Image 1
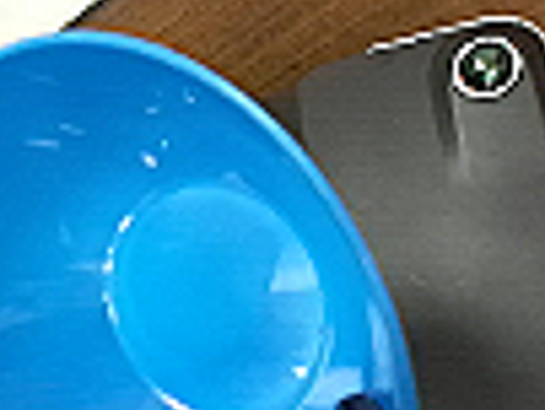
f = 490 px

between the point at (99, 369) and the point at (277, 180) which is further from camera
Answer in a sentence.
In terms of distance to the camera, between the point at (99, 369) and the point at (277, 180) the larger belongs to the point at (99, 369).

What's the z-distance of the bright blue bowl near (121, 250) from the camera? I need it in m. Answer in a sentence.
In this image, the depth of the bright blue bowl near (121, 250) is roughly 0.205 m.

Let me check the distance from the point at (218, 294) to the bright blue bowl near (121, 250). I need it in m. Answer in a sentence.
A string stretched from the point at (218, 294) to the bright blue bowl near (121, 250) would measure 0.050 m.

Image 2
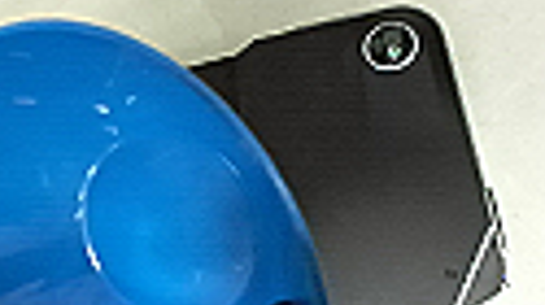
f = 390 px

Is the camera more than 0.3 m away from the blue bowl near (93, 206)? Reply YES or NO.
NO

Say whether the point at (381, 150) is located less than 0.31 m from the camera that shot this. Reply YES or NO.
NO

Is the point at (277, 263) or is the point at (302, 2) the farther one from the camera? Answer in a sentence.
Measured from the camera, the farther of the point at (277, 263) and the point at (302, 2) is the point at (302, 2).

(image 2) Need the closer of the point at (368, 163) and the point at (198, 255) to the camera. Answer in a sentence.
Weighing the point at (368, 163) against the point at (198, 255) for camera distance, the nearer is the point at (198, 255).

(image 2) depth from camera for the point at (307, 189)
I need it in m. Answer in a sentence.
The distance between the camera and the point at (307, 189) comes out to 0.426 m.

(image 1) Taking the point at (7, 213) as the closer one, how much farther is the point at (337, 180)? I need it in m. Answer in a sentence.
Subtracting the depth of the point at (7, 213) from that of the point at (337, 180) gives 0.271 m.

